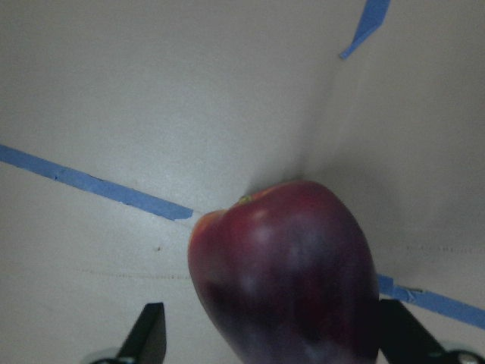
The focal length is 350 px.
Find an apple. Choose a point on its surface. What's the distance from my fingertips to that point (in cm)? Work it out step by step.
Where the fingertips would meet: at (270, 311), depth ~ 16.0 cm
Apple: at (283, 276), depth ~ 12.0 cm
Ahead = object depth - fingertip depth = 12.0 - 16.0 = -4.0 cm
Right of the fingertips ~ 0.2 cm
Down from the fingertips ~ -2.7 cm
Straight-line distance = sqrt(ahead**2 + right**2 + down**2) = sqrt((-4.0)**2 + 0.2**2 + (-2.7)**2) = 4.8 cm
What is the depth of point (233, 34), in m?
0.17
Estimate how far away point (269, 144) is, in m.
0.17
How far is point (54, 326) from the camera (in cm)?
22.2
